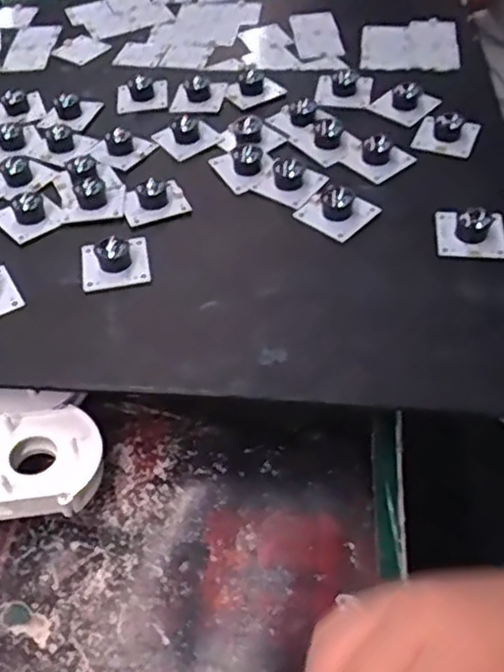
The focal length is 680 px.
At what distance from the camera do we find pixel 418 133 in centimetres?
54.1

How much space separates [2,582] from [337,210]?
1.001 ft

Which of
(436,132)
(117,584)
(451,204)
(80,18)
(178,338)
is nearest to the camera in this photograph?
(117,584)

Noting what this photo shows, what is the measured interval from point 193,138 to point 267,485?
0.942 feet

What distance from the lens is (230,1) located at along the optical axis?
2.361ft

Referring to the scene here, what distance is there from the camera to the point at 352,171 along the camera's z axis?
503 mm

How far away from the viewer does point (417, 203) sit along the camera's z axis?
1.564 ft

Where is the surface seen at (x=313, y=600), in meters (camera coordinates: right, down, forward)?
(0.032, 0.135, 0.341)

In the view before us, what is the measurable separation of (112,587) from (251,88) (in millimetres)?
425

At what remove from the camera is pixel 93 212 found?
477 mm

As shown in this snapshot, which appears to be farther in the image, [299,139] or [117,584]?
[299,139]

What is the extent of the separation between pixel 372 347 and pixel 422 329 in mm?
31

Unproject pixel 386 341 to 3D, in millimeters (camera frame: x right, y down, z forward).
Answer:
(77, 3, 387)

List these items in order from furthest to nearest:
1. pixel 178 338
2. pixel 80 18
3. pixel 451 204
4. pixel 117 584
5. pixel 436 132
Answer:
1. pixel 80 18
2. pixel 436 132
3. pixel 451 204
4. pixel 178 338
5. pixel 117 584

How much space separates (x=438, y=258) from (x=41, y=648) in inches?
12.62

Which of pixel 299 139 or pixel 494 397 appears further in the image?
pixel 299 139

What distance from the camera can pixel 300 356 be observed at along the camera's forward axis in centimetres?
37.9

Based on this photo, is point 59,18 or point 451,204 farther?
point 59,18

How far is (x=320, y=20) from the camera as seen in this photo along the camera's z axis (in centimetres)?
68.4

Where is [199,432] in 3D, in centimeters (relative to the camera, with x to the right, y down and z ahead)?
(-3.2, 5.9, 41.0)

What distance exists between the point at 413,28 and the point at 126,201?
0.366 metres

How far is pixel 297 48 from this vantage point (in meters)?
0.665

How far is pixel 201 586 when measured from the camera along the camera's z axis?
348mm
